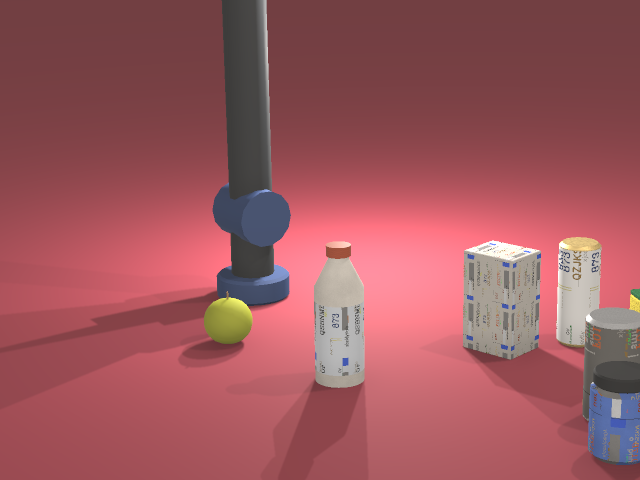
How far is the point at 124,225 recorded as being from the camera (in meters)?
2.508

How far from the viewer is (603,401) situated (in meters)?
1.529

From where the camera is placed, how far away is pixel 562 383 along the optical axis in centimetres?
177.2

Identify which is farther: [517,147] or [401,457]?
[517,147]

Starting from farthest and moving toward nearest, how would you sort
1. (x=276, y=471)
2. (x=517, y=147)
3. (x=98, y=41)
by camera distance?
(x=98, y=41) → (x=517, y=147) → (x=276, y=471)

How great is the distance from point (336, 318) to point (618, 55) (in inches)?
106.85

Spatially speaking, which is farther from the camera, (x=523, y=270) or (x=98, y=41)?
(x=98, y=41)

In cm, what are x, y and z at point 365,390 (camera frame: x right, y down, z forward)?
(5.4, 17.9, 175.9)

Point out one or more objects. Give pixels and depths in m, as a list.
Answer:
- bottle (339, 320): 1.746 m
- can (577, 288): 1.868 m

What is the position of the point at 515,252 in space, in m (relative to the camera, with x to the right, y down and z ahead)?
(0.245, 0.016, 1.852)

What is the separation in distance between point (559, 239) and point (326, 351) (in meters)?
0.741

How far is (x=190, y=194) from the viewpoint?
271.3 cm

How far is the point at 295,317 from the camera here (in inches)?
79.70

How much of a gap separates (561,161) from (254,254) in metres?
1.044

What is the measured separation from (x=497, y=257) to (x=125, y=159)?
52.79 inches

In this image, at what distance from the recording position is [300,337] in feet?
6.381

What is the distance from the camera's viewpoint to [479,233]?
2426 mm

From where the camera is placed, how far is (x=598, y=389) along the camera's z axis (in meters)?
1.538
